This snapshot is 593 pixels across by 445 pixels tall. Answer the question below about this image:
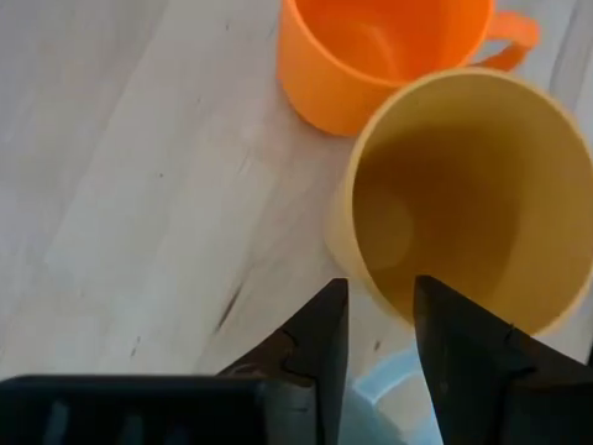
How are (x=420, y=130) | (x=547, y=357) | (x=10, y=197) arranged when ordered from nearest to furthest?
(x=547, y=357) < (x=420, y=130) < (x=10, y=197)

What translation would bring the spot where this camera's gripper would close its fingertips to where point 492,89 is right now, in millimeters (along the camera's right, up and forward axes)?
(40, 61, 11)

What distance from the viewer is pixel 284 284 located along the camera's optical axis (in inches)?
8.87

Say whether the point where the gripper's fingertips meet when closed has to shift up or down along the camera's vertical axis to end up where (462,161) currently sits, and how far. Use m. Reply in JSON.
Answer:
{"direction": "up", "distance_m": 0.046}

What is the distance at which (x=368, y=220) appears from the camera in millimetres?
227

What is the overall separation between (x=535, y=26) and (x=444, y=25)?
4.0 cm

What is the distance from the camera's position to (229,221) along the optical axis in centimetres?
22.4

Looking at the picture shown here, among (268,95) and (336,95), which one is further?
(268,95)

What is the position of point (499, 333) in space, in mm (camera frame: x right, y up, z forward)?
(36, -20, 68)

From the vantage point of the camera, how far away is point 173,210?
222 mm

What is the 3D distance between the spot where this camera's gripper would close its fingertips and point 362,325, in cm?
12.7

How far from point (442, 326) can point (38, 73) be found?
0.237 metres

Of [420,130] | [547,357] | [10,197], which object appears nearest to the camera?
[547,357]

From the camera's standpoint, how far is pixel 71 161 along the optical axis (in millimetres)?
219

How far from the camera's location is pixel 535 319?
121mm

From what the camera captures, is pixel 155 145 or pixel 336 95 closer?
pixel 336 95

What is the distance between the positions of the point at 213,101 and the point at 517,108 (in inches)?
6.29

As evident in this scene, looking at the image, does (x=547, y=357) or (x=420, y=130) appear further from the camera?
(x=420, y=130)

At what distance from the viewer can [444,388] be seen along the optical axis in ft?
0.228

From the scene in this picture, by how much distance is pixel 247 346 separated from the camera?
0.222 m

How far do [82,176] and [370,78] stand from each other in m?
0.160

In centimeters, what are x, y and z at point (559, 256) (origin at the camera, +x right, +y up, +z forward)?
(9.0, -1.2, 12.8)

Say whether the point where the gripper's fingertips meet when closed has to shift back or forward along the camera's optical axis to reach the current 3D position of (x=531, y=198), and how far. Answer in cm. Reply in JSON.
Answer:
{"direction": "forward", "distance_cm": 3.0}

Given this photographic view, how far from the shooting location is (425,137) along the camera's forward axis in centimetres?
15.9

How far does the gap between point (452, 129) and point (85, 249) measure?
0.188 meters

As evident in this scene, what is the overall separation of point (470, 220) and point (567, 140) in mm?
62

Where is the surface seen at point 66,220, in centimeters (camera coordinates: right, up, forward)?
(-11.8, 0.1, 21.7)
